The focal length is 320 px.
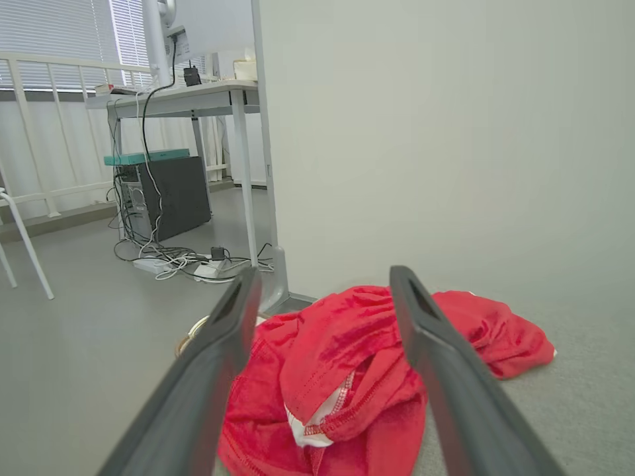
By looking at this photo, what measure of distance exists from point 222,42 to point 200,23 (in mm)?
128

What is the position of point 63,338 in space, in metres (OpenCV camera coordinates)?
(-0.837, 0.331, 1.074)

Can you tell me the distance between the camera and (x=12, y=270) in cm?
162.3

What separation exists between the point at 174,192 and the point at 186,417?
2004 mm

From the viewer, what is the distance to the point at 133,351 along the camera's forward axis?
0.988m

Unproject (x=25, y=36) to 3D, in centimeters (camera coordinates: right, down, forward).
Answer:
(-171.3, -118.9, 193.2)

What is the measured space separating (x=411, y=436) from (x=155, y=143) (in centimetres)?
267.6

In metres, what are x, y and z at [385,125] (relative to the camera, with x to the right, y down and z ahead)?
(0.165, -0.268, 0.778)

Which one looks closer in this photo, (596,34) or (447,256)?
(596,34)

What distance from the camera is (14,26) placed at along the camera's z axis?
6.175ft

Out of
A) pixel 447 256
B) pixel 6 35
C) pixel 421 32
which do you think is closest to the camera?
pixel 421 32

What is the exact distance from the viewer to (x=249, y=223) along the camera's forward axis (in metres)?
1.248

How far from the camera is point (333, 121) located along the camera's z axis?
0.839 meters

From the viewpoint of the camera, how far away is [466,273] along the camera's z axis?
78.5cm

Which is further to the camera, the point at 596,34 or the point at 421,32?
the point at 421,32

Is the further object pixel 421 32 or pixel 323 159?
pixel 323 159

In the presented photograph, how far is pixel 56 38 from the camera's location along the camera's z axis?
206.1 centimetres

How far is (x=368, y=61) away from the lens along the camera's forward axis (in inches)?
29.69

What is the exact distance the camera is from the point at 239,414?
255 mm

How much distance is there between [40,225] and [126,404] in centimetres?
196.8

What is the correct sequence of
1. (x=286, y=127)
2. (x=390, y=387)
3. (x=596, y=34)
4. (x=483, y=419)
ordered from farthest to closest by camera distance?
(x=286, y=127), (x=596, y=34), (x=390, y=387), (x=483, y=419)

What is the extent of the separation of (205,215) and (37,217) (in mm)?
1062

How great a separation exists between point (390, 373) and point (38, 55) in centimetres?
274.7
